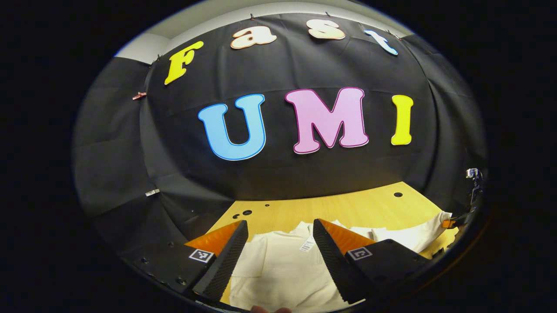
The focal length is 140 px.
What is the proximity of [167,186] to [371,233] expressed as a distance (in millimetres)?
1072

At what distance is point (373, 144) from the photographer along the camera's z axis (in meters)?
0.549

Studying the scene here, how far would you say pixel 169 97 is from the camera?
1.726ft

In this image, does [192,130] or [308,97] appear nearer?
[308,97]

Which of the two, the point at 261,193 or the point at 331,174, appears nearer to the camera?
the point at 331,174

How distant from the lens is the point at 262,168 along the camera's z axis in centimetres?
65.6

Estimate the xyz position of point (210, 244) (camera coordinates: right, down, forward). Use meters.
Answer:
(-0.056, 0.079, 0.084)

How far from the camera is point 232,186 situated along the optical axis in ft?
2.406

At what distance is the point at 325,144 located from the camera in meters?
0.577

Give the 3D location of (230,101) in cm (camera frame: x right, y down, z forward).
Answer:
(-20.8, -28.8, 53.6)

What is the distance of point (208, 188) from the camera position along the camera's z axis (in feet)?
2.499

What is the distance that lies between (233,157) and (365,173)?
661 mm

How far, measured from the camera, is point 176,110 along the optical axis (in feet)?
1.829

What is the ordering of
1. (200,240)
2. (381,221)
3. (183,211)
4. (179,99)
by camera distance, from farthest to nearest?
(183,211) > (179,99) > (381,221) > (200,240)

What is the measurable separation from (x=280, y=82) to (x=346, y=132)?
36.9 cm

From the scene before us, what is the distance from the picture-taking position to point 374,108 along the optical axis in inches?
18.98

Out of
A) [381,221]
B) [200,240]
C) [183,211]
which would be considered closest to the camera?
[200,240]

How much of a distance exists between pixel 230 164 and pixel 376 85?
83.8 centimetres

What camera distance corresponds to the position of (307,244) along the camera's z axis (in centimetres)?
39.3

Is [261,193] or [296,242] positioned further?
[261,193]

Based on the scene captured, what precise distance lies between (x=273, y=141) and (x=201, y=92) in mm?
453

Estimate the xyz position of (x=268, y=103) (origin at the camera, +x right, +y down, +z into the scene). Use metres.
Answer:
(-0.040, -0.263, 0.534)

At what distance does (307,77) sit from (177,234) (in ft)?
3.969
